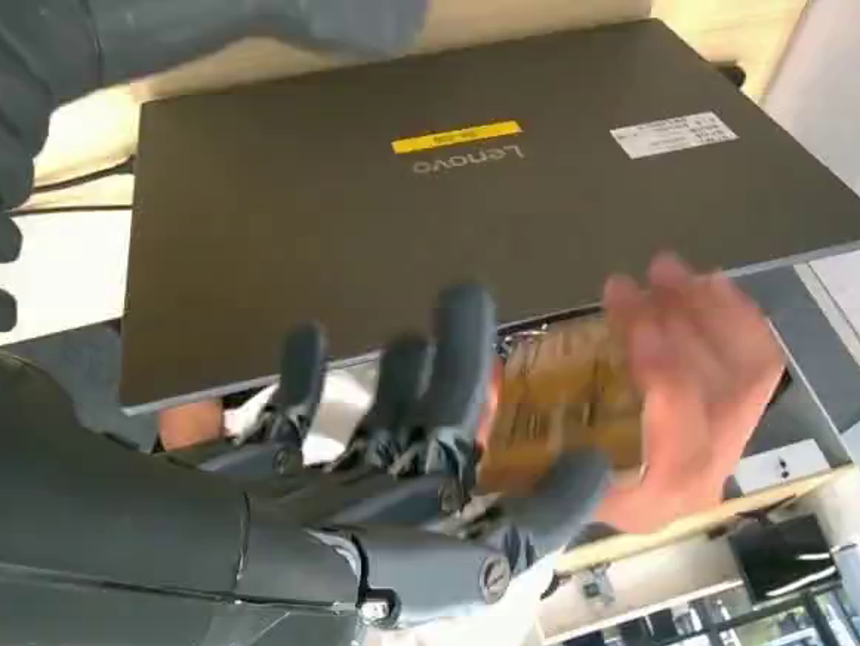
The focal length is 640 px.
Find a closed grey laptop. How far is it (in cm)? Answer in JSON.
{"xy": [472, 194], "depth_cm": 34.0}
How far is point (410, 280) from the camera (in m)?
0.30
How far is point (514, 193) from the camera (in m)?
0.34
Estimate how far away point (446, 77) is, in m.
0.42
